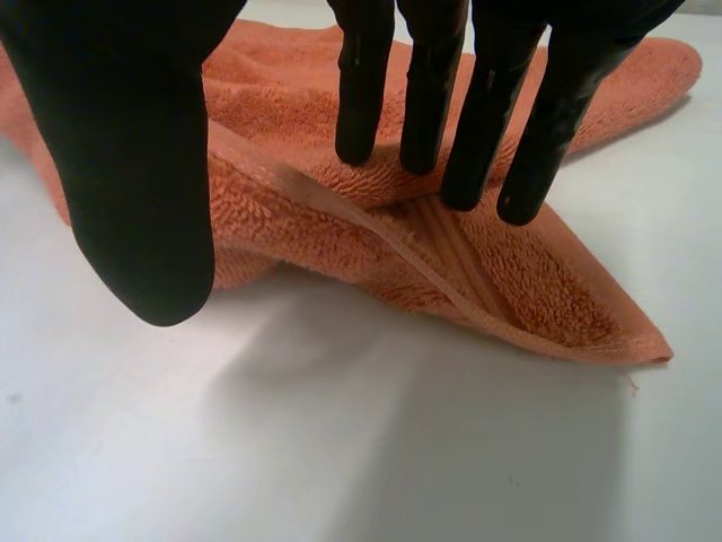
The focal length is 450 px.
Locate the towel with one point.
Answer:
(508, 272)

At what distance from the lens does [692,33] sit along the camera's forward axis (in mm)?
476
